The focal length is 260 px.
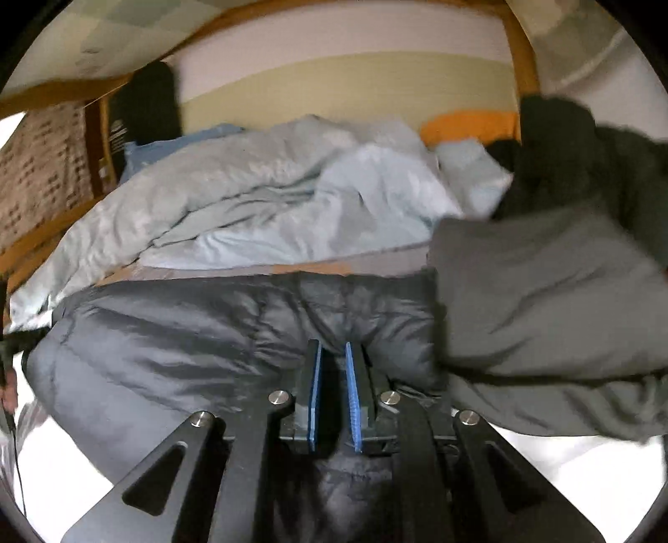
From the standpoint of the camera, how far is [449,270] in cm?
18.0

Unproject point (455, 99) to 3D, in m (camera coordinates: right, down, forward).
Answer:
(0.444, -0.665, 0.683)

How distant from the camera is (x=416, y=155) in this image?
419 mm

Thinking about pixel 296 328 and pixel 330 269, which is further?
pixel 330 269

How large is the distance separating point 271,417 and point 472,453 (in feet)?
0.195

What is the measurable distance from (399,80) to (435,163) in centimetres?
47.4

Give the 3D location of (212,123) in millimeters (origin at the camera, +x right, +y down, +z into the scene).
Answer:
(-496, -647, 817)

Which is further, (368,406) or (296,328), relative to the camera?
(296,328)

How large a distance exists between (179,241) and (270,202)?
0.249 meters

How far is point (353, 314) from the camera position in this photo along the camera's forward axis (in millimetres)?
149

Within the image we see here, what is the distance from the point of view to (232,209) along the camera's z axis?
54.7cm

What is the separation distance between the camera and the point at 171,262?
1.626 feet

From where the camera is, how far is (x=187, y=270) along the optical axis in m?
0.474

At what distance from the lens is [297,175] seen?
0.573 meters

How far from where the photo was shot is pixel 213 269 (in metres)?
0.448

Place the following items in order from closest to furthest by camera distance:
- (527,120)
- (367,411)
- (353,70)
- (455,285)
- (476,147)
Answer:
(367,411) → (455,285) → (527,120) → (476,147) → (353,70)

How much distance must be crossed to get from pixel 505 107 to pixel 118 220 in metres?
1.391
